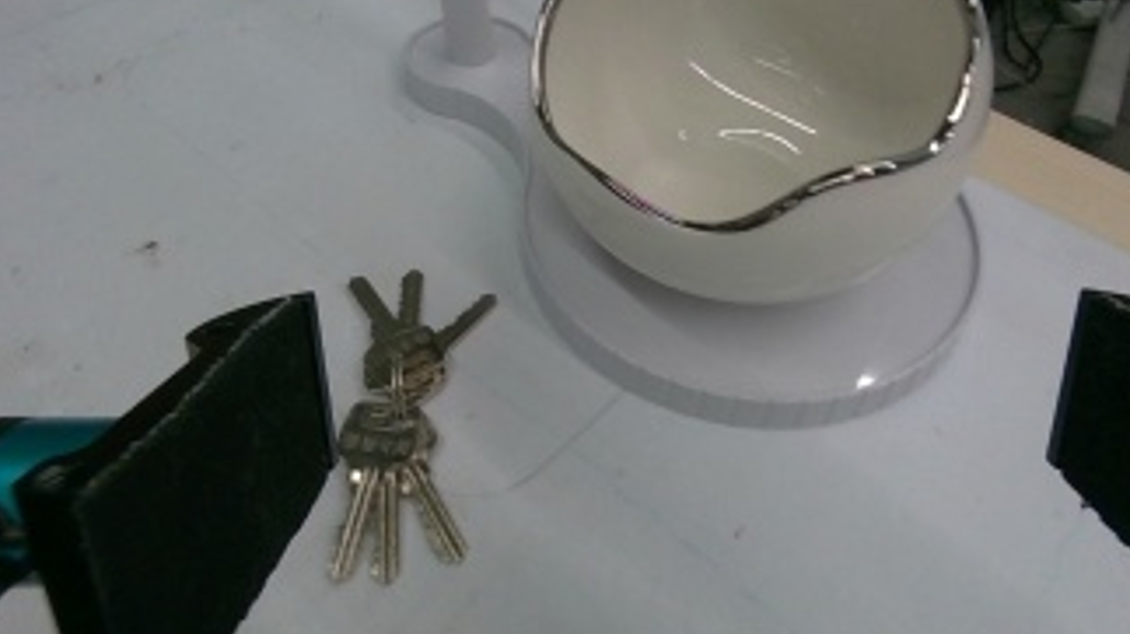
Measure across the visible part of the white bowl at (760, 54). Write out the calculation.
Actual size ≈ 12.4 cm
Edge pixels: (533, 89), (988, 89)
Size in pixels = 988 − 533 = 455 px
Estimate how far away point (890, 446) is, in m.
0.236
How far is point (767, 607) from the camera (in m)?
0.205
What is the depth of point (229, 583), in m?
0.069
